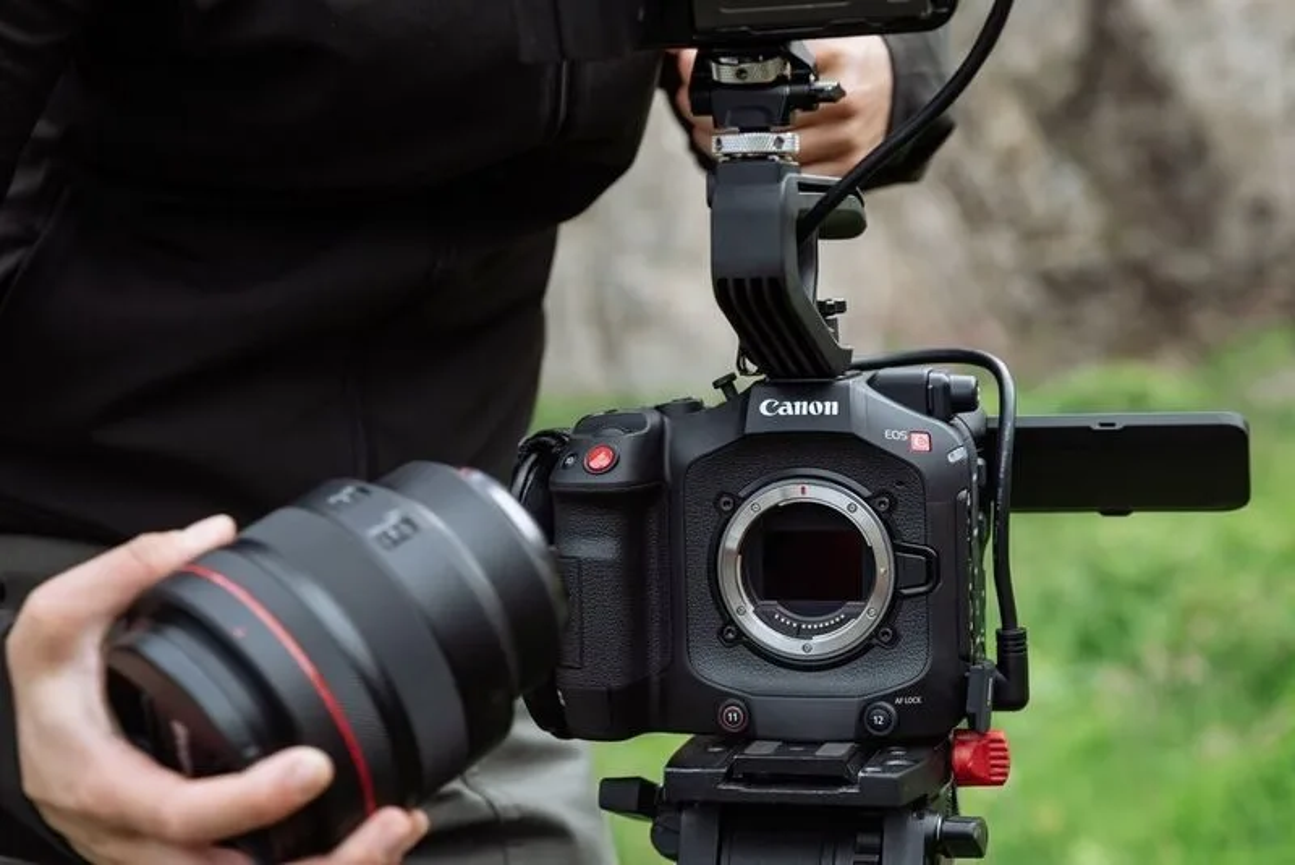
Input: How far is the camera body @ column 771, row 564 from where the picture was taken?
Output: 131.1 cm
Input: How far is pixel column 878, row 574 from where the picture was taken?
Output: 128.3 cm
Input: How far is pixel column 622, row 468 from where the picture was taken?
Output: 130.5 cm
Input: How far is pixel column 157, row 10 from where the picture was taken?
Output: 135.0 cm
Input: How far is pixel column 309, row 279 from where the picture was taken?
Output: 140.7 cm
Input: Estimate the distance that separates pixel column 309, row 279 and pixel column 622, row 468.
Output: 17.7 cm
